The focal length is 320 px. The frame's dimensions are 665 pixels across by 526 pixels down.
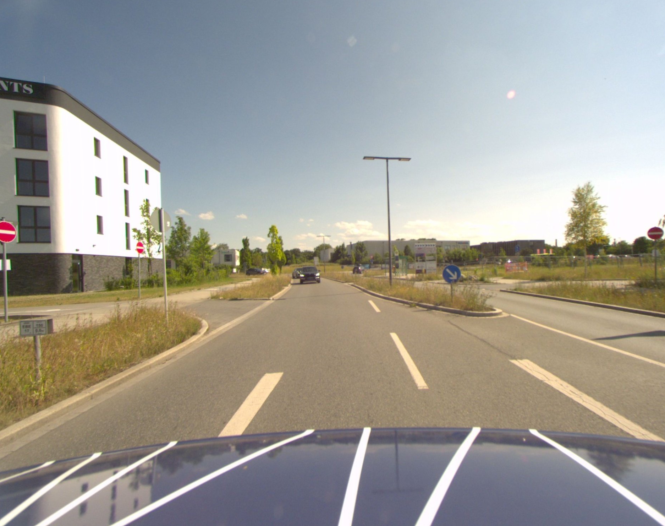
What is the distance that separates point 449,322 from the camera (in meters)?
8.08

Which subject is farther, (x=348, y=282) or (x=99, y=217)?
(x=99, y=217)

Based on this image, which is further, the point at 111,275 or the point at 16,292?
the point at 111,275

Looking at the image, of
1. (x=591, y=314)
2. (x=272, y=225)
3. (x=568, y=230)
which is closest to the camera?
(x=591, y=314)

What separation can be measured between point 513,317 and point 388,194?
10120mm

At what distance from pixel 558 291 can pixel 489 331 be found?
750 centimetres

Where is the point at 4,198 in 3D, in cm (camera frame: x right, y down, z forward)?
(-2148, -423, 2409)

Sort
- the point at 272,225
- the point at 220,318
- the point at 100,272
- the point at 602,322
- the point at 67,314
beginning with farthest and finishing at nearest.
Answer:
the point at 272,225
the point at 100,272
the point at 67,314
the point at 220,318
the point at 602,322

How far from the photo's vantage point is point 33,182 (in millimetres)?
24627

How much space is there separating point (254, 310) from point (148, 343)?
619 cm

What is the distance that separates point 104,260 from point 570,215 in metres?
37.2

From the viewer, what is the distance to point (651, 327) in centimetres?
676

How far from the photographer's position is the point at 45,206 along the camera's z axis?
24.6 m

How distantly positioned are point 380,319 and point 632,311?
7438 mm

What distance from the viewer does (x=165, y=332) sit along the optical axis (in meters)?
7.80

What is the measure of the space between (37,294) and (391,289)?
24.5m

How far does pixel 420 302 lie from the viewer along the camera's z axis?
34.5 ft

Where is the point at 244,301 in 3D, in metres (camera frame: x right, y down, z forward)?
(-3.92, 1.76, 15.34)

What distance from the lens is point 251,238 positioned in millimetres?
63937

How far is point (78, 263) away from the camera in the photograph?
2645cm

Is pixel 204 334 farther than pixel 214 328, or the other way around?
pixel 214 328

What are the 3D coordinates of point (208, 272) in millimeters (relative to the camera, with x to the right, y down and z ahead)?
(-12846, 1058, 36078)

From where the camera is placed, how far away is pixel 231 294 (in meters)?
18.0
